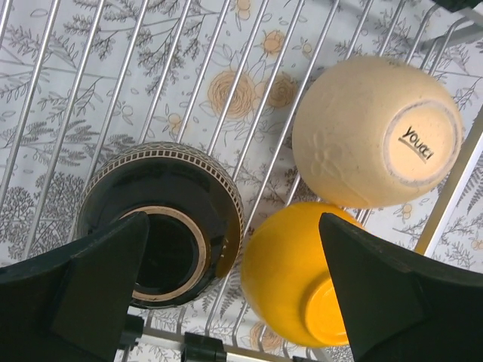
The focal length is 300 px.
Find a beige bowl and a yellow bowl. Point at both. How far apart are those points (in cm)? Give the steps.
Beige bowl: pixel (378, 130), depth ≈ 16.3 cm
Yellow bowl: pixel (287, 286), depth ≈ 18.9 cm
Gap across the image ≈ 10.6 cm
Depth gap = 18.9 − 16.3 = 2.6 cm
Total distance = √(gap across the image² + depth gap²) = √(10.6² + 2.6²) = 10.9 cm
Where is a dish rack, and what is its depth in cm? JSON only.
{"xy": [435, 47], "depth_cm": 25.6}
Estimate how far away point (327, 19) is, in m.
0.248
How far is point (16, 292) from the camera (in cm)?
6.3
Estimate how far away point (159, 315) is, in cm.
27.2
